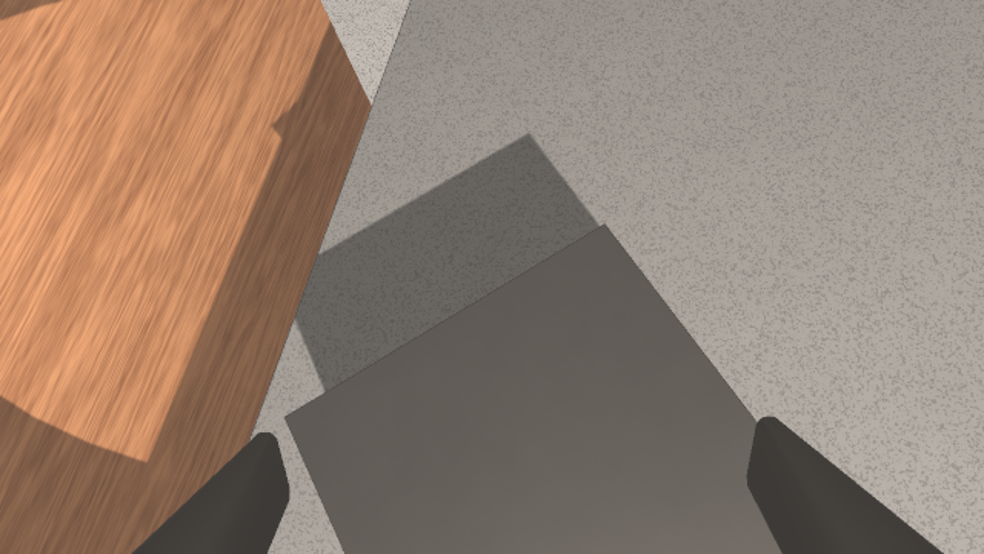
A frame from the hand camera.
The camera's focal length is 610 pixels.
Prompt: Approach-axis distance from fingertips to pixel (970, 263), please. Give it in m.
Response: ~0.293 metres

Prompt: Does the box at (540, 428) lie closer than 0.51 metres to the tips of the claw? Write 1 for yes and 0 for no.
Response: 1

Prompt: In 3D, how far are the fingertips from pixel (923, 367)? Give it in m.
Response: ~0.398 metres

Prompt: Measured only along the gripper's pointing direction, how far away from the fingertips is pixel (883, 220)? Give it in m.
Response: ~0.323 metres

